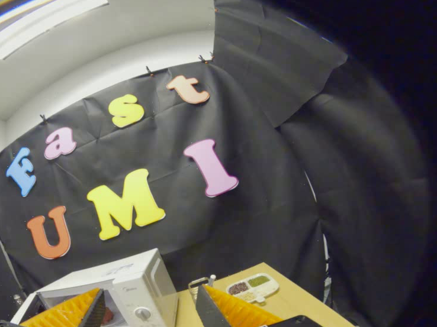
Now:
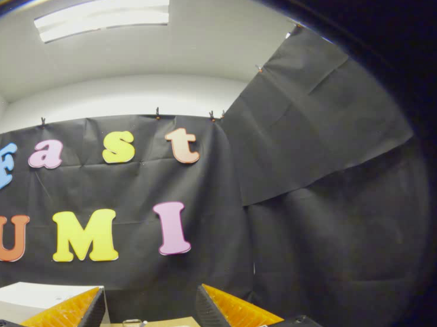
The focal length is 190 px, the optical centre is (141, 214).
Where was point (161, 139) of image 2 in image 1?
[164, 90]
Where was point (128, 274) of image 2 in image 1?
[181, 229]
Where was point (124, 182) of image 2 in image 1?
[145, 139]
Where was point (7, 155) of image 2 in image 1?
[23, 159]
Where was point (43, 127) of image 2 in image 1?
[46, 122]
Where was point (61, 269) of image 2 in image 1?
[111, 245]
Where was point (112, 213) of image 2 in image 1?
[144, 171]
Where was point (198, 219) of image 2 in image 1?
[234, 150]
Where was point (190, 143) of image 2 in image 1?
[194, 85]
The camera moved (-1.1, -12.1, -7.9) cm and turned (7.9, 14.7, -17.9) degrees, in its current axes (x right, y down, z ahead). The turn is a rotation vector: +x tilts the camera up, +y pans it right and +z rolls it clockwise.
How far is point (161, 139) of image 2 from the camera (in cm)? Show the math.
In image 1: (164, 90)
Lens distortion: too large to triangulate
Depth by eye ≈ 111.1 cm
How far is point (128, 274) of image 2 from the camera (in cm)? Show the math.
In image 1: (181, 229)
Lens distortion: too large to triangulate
Depth by eye ≈ 91.2 cm
